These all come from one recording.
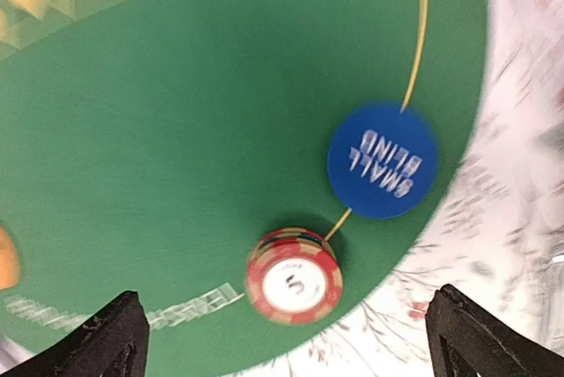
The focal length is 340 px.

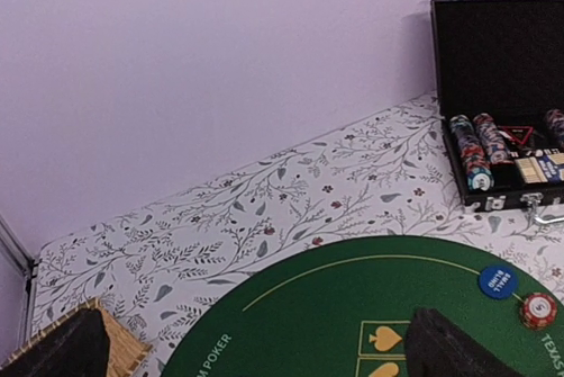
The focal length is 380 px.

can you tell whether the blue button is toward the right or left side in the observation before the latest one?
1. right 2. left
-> 1. right
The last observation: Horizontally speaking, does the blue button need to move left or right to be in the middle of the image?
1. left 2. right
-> 1. left
